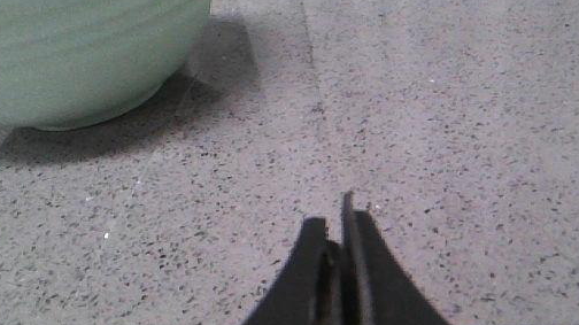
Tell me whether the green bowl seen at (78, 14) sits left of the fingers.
yes

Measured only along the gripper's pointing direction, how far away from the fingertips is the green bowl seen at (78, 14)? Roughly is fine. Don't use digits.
sixteen centimetres

